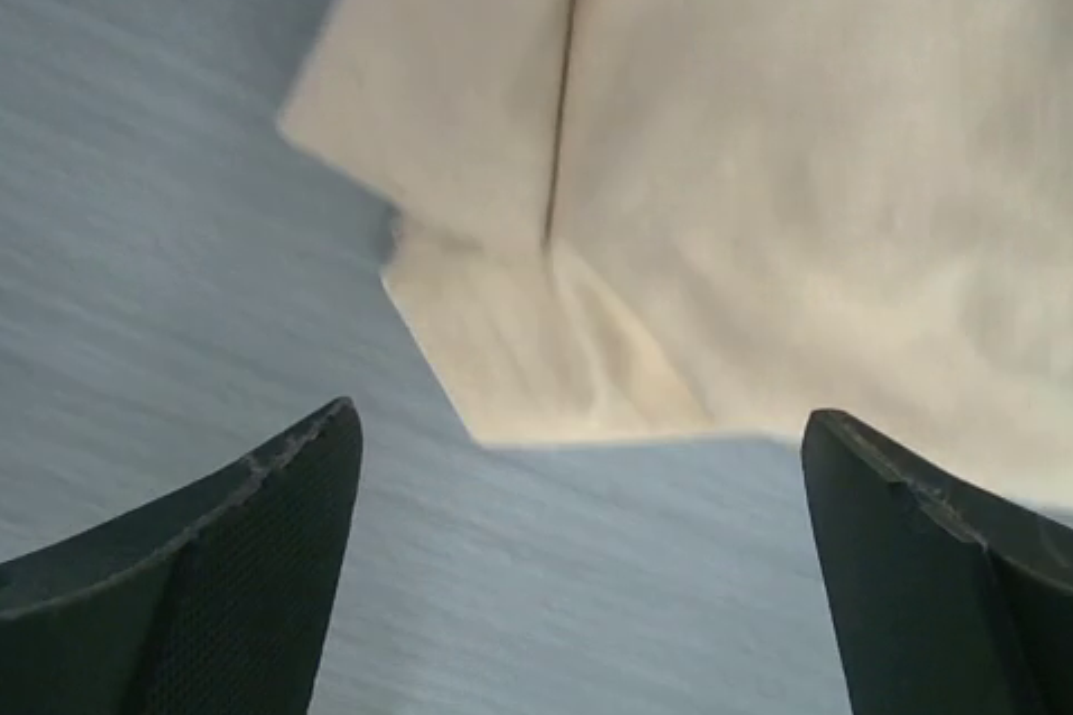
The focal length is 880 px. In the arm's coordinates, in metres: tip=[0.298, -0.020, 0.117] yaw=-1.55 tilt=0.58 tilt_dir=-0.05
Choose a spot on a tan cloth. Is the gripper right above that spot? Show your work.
Tan cloth: pixel (888, 97)
Spot straight below the gripper: (576, 271)
Gap right in the picture ~ 0.084 m
Gap up in the picture ~ 0.048 m
Picture right, in the arm's axes = (cos(yaw), sin(yaw)) = (cos(-1.55), sin(-1.55)) = (0.021, -1.000)
Picture up, in the arm's axes = (-sin(yaw), cos(yaw)) = (1.000, 0.021)
Move = gap right * picture right + gap up * picture up = 0.084 * (0.021, -1.000) + 0.048 * (1.000, 0.021) = (0.050, -0.083) m
Goal = tip + move = (0.298, -0.020) + (0.050, -0.083) = (0.348, -0.103) m
Distance to move = sqrt(0.050**2 + (-0.083)**2) = 0.097 m
Lined up (within 0.02 m)? 0.097 >= 0.02, so no
